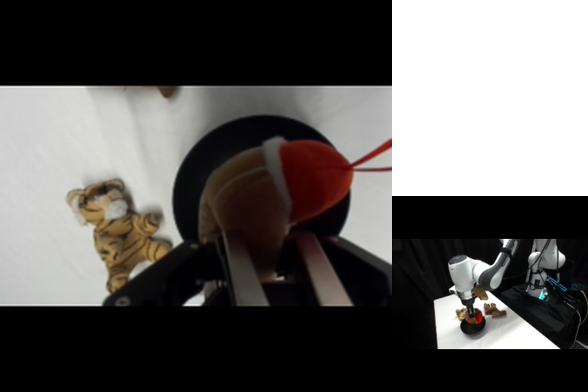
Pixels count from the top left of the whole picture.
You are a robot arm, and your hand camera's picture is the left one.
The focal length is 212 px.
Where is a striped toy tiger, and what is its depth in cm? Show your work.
Pixel: (118, 228)
Opposite edges: (103, 183), (139, 262)
Apparent size = sqrt((139 - 103)**2 + (262 - 183)**2) = 87 px
Real size ~ 11.5 cm
Distance = focal length * real size / apparent size = 212 * 11.5 / 87 = 28.0 cm
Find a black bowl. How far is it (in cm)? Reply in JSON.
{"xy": [196, 175], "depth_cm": 24.1}
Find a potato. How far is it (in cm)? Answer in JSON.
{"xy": [254, 196], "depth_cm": 11.3}
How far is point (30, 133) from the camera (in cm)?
28.5
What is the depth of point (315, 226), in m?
0.222
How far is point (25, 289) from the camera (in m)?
0.369
